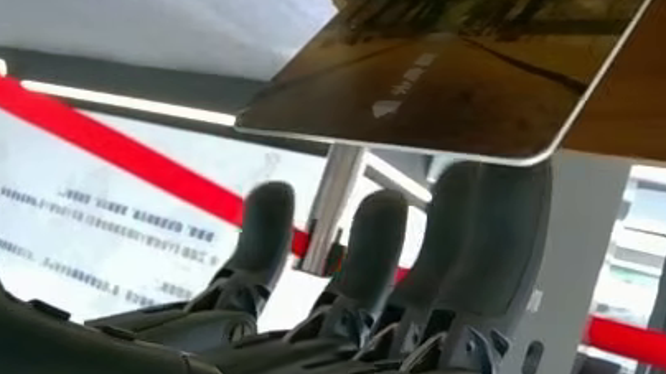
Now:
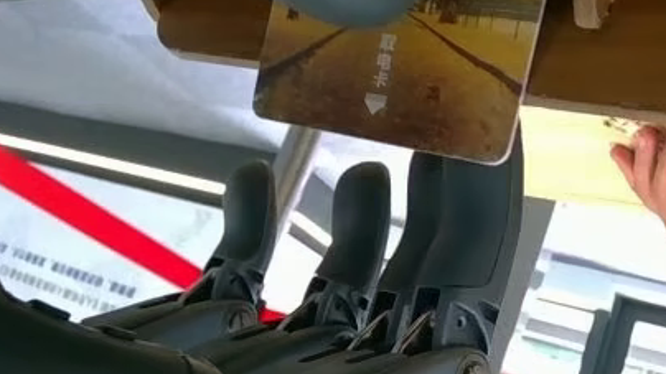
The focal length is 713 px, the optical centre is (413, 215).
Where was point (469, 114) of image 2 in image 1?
moved
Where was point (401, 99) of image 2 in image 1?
moved
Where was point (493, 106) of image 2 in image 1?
moved
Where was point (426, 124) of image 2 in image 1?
moved
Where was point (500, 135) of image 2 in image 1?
moved
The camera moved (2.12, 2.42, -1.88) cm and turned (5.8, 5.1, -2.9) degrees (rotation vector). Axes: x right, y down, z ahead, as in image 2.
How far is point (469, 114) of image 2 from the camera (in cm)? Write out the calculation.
Match in image 1: it moved, so can't triangulate
Depth ~ 12.8 cm
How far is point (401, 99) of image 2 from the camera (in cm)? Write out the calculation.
Match in image 1: it moved, so can't triangulate
Depth ~ 13.3 cm
